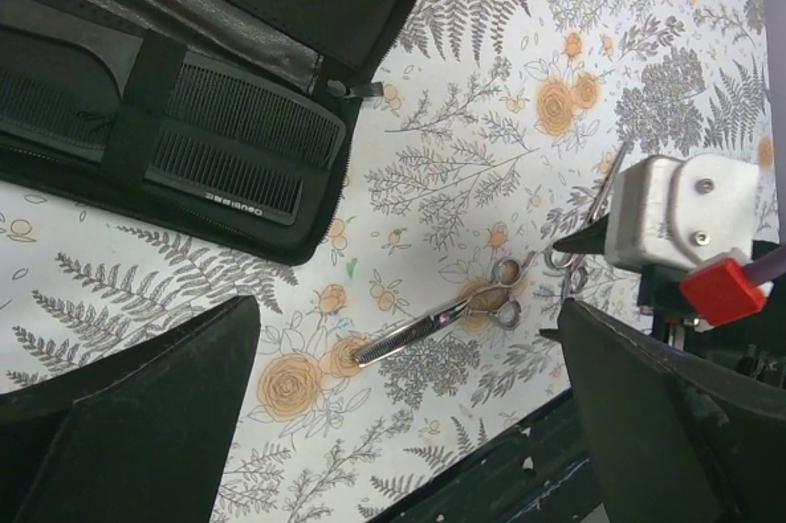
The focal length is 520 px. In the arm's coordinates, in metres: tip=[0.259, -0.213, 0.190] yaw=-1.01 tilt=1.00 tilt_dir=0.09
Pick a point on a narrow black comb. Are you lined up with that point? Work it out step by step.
Narrow black comb: pixel (190, 166)
Spot straight below the gripper: (235, 271)
Offset right in the picture ≈ -0.026 m
Offset up in the picture ≈ 0.056 m
Picture right, in the arm's axes = (cos(yaw), sin(yaw)) = (cos(-1.01), sin(-1.01)) = (0.532, -0.847)
Picture up, in the arm's axes = (-sin(yaw), cos(yaw)) = (0.847, 0.532)
Move = offset right * picture right + offset up * picture up = -0.026 * (0.532, -0.847) + 0.056 * (0.847, 0.532) = (0.034, 0.052) m
Target = tip + move = (0.259, -0.213) + (0.034, 0.052) = (0.293, -0.161) m
Distance to move = sqrt(0.034^2 + 0.052^2) = 0.062 m
Lined up (within 0.02 m)? 0.062 >= 0.02, so no
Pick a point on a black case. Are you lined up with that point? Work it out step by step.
Black case: pixel (296, 9)
Spot straight below the gripper: (235, 271)
Offset right in the picture ≈ 0.026 m
Offset up in the picture ≈ 0.143 m
Picture right, in the arm's axes = (cos(yaw), sin(yaw)) = (cos(-1.01), sin(-1.01)) = (0.532, -0.847)
Picture up, in the arm's axes = (-sin(yaw), cos(yaw)) = (0.847, 0.532)
Move = offset right * picture right + offset up * picture up = 0.026 * (0.532, -0.847) + 0.143 * (0.847, 0.532) = (0.135, 0.054) m
Target = tip + move = (0.259, -0.213) + (0.135, 0.054) = (0.394, -0.159) m
Distance to move = sqrt(0.135^2 + 0.054^2) = 0.145 m
Lined up (within 0.02 m)? 0.145 >= 0.02, so no
